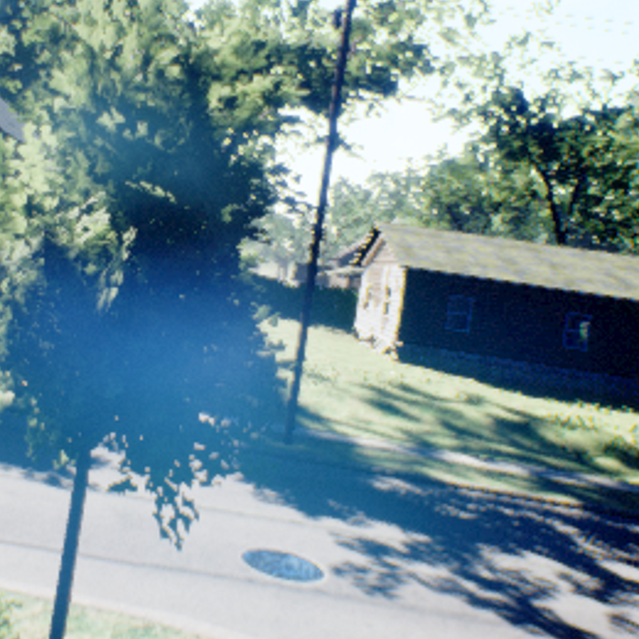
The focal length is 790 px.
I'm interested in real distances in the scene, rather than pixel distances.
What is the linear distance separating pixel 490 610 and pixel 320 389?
14679 mm

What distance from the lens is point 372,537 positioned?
13535mm

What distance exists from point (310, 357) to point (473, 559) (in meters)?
19.0

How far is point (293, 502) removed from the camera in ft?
47.7

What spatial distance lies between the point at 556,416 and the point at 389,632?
1915 cm

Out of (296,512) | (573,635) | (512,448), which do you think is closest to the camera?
(573,635)

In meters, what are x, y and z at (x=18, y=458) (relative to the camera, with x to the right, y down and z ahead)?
(-5.36, 2.49, 13.55)

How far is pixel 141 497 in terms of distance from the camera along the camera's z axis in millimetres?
12908

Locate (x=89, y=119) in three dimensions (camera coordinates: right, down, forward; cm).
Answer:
(-224, -196, 729)

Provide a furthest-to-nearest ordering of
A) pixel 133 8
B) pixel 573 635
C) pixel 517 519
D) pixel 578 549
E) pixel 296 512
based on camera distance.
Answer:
pixel 133 8 > pixel 517 519 > pixel 578 549 > pixel 296 512 > pixel 573 635

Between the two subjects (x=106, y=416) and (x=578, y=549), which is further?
(x=578, y=549)

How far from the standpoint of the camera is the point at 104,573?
9.73m

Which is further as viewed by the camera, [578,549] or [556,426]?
[556,426]

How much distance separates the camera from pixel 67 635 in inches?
308

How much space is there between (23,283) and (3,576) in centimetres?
428

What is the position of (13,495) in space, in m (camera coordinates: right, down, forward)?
(-4.68, 2.69, 11.65)

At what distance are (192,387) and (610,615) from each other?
7548 millimetres

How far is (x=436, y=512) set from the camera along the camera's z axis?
15.9 metres

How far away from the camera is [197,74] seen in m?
6.38

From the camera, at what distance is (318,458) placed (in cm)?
1794

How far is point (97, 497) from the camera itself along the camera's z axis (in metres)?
12.4

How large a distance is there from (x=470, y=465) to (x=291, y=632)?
460 inches

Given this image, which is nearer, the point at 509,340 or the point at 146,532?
the point at 146,532
